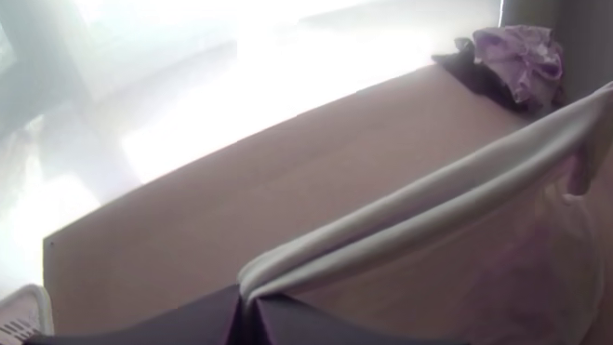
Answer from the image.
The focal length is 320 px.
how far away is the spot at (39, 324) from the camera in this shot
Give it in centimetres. ~31.4 cm
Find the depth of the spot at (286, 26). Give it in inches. ~23.8 in
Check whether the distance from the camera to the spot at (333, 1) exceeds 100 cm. No
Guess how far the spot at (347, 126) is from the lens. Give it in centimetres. ~55.3 cm
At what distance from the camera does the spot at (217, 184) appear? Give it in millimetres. ~476 mm
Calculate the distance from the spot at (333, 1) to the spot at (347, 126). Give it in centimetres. ~29.6 cm
